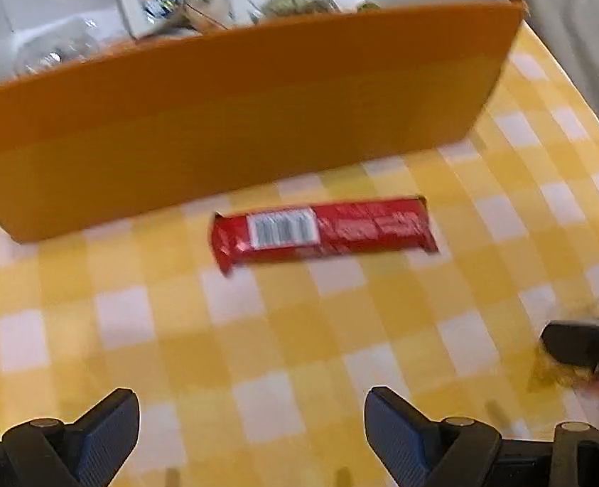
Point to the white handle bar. I can't spot any white handle bar.
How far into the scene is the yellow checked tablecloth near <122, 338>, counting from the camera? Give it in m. Approx. 0.247 m.
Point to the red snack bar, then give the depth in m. <325, 232>, 0.272 m
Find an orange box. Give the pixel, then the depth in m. <222, 117>, 0.240 m
